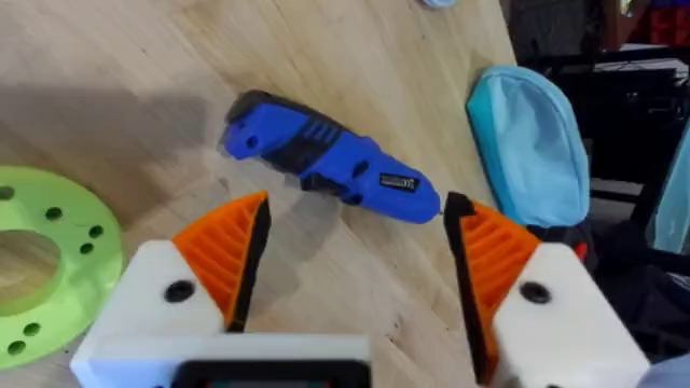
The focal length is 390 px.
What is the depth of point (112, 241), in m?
0.191
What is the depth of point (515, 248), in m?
0.144
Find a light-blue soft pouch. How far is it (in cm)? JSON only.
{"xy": [528, 139], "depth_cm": 42.3}
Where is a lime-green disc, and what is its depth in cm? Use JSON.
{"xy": [49, 206], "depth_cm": 17.1}
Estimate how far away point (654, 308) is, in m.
1.370
